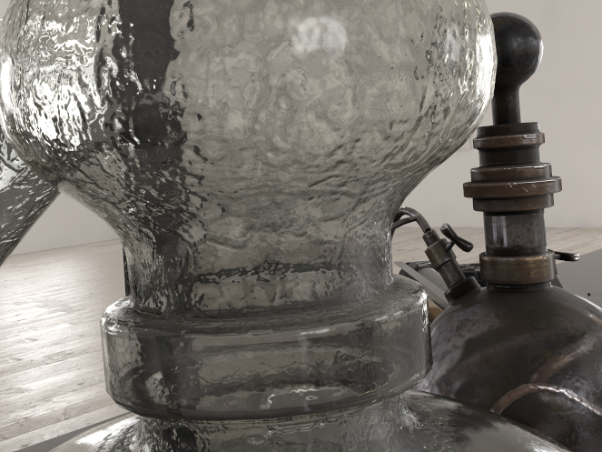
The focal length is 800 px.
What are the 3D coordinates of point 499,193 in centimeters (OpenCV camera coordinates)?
(10, -2, 40)

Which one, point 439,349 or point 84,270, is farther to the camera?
point 84,270

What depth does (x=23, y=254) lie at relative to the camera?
11.5 meters

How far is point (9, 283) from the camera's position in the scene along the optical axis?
27.9ft

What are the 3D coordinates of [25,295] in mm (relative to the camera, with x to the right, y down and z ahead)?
(-2630, 660, 7576)

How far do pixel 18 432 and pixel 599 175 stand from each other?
759cm

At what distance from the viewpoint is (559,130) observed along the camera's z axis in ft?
31.5

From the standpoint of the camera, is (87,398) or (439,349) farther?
(87,398)

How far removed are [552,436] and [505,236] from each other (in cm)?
10

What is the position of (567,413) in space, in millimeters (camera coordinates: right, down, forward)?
(120, 84, 374)

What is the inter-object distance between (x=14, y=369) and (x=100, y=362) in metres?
0.51

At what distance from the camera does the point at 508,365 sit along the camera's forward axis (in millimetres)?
384

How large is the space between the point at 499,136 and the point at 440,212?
10.6 metres

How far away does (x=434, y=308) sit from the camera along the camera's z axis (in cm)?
97

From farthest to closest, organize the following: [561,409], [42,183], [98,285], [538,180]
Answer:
[98,285], [538,180], [561,409], [42,183]

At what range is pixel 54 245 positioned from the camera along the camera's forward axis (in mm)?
12086

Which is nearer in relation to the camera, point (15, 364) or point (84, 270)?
point (15, 364)

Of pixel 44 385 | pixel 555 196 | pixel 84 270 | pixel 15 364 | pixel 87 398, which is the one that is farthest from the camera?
pixel 555 196

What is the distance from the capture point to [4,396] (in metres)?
4.16

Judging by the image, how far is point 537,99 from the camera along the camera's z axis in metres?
9.73

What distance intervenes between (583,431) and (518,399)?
3cm

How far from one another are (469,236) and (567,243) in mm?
1383

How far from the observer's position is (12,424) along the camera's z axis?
12.1 ft
